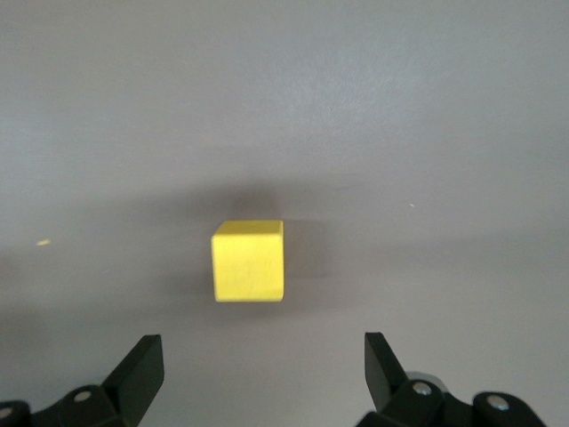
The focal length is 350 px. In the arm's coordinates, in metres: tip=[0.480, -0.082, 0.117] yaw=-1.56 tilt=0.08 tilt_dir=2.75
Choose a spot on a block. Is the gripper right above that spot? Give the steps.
Block: pixel (250, 261)
Where the gripper would land: (274, 272)
Gap right in the picture ≈ -0.017 m
Gap up in the picture ≈ 0.009 m
Picture right, in the arm's axes = (cos(yaw), sin(yaw)) = (cos(-1.56), sin(-1.56)) = (0.011, -1.000)
Picture up, in the arm's axes = (-sin(yaw), cos(yaw)) = (1.000, 0.011)
Move = gap right * picture right + gap up * picture up = -0.017 * (0.011, -1.000) + 0.009 * (1.000, 0.011) = (0.009, 0.017) m
Goal = tip + move = (0.480, -0.082) + (0.009, 0.017) = (0.489, -0.065) m
Distance to move = sqrt(0.009^2 + 0.017^2) = 0.019 m
Lined up (within 0.02 m)? 0.019 < 0.02, so yes
